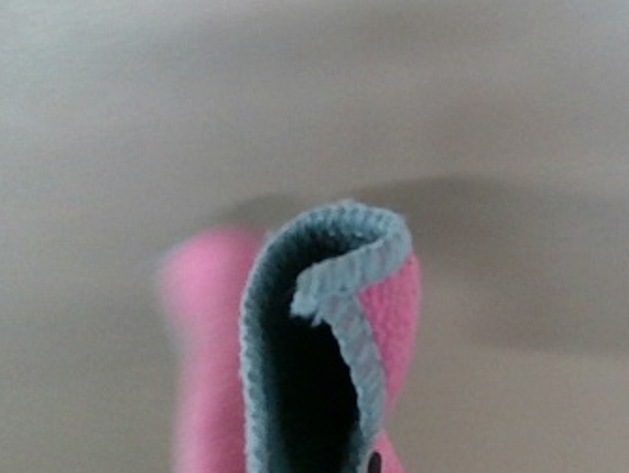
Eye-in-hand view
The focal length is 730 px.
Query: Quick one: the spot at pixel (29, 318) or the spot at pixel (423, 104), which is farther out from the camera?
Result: The spot at pixel (29, 318)
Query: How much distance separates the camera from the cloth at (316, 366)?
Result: Approximately 176 millimeters
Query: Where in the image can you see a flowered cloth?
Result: Not in view
